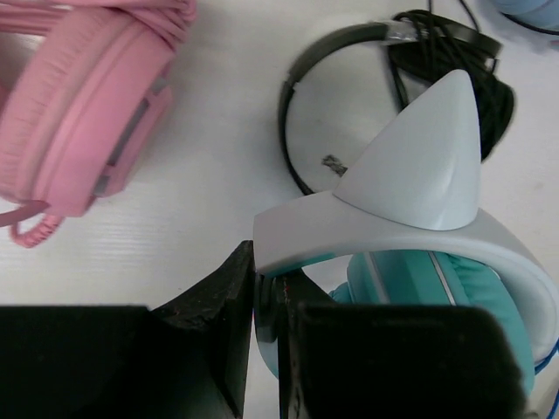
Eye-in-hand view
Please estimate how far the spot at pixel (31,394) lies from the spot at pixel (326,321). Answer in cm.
Approximately 2.6 cm.
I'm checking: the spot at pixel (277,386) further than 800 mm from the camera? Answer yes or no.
No.
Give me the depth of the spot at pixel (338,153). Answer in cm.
About 28.2 cm from the camera.
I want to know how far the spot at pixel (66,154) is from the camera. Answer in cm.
I'd estimate 12.6 cm.
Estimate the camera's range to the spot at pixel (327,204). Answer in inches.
I'd say 4.7 in.
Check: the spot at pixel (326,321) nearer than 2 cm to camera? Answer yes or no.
No.
